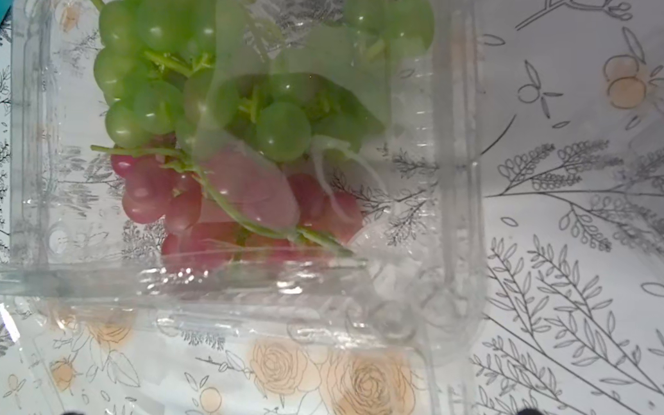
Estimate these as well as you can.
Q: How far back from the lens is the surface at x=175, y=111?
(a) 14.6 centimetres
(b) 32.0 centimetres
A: a
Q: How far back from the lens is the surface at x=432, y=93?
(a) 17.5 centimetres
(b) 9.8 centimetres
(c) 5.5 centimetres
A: a
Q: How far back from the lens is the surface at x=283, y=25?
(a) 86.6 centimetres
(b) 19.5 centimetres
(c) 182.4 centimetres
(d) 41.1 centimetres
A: b
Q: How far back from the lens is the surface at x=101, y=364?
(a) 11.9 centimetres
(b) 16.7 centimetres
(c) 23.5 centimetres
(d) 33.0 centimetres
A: c
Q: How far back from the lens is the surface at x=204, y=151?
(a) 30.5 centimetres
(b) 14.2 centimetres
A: b
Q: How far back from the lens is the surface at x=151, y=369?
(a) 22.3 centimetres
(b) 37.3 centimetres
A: a
